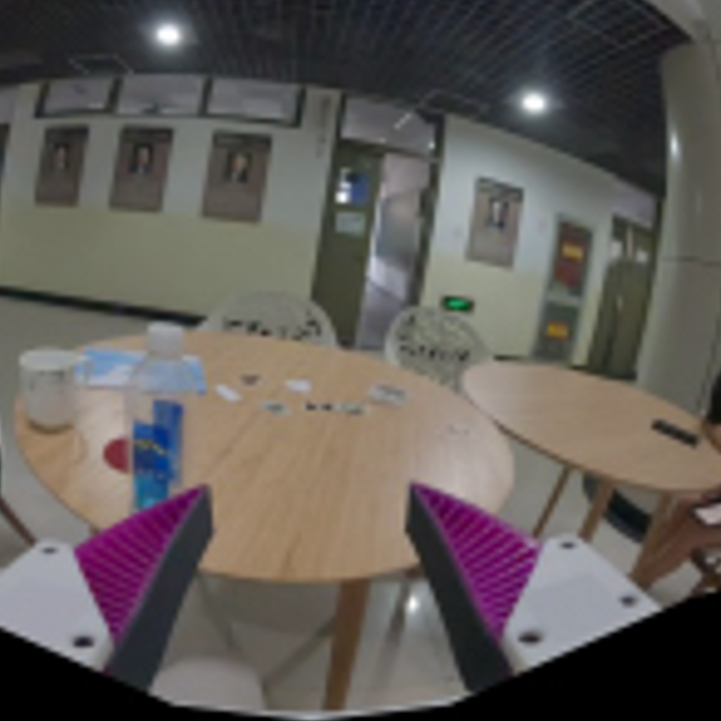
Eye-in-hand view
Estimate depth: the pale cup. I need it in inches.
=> 18.3 inches.
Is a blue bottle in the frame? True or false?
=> True.
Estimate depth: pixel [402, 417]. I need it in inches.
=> 31.9 inches.
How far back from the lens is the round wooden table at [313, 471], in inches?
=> 22.3 inches.
